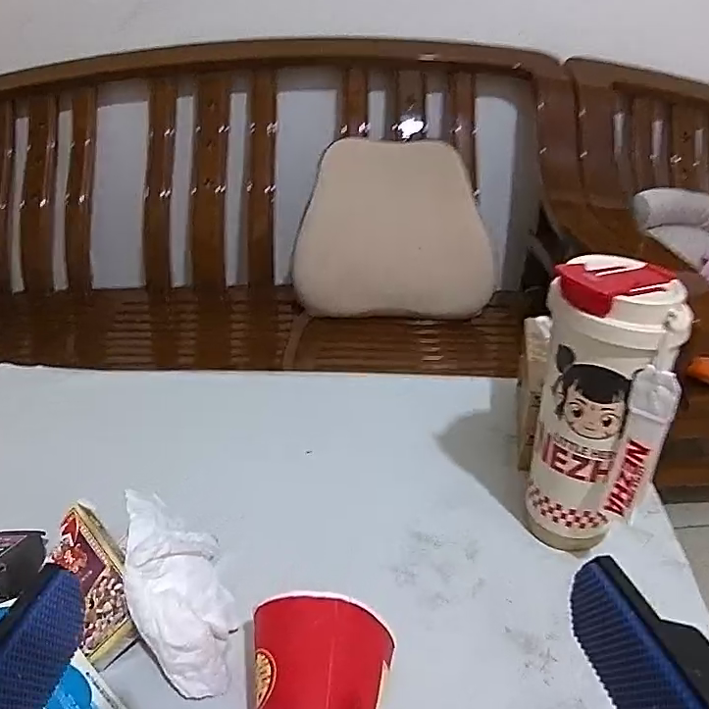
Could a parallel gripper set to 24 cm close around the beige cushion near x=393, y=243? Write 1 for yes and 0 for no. 0
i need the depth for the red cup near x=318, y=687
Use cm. Approximately 25.7 cm
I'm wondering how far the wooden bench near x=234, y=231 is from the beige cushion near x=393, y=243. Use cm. Approximately 40.1 cm
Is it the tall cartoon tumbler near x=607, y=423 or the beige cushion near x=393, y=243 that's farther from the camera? The beige cushion
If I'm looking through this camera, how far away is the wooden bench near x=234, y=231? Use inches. Approximately 53.7 in
